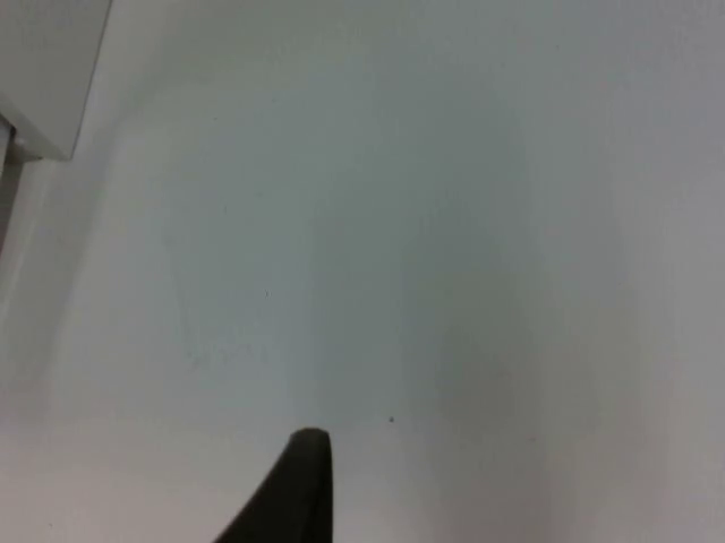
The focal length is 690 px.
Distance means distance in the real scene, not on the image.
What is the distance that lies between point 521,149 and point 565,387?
146mm

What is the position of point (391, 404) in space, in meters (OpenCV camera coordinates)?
(0.016, 0.061, 0.370)

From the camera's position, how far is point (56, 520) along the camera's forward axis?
36.3cm

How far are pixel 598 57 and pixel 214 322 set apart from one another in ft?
0.94

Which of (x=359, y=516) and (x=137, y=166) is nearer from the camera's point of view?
(x=359, y=516)

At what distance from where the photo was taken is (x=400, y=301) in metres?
0.39

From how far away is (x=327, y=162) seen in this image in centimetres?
42.4

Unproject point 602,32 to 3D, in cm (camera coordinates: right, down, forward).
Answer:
(15.3, -16.5, 44.2)

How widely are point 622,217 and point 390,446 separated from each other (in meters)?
0.19

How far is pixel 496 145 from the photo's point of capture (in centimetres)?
42.0

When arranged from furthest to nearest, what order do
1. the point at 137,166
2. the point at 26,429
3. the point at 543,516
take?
the point at 137,166 > the point at 26,429 > the point at 543,516

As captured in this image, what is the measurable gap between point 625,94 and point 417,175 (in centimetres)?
13.8

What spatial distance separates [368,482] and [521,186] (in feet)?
0.63

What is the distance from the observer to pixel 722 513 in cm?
34.1

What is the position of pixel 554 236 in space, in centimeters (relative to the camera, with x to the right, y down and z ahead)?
(11.1, -3.1, 39.7)

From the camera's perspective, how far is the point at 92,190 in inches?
16.90

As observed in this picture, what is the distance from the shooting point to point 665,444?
1.160 ft

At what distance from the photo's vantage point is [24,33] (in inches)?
14.87

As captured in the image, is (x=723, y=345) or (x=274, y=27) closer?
(x=723, y=345)

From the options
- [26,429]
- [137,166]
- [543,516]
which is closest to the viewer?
[543,516]

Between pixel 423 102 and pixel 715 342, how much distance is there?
0.716 ft

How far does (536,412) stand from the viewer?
0.36 metres

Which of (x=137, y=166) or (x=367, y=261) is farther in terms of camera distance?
(x=137, y=166)
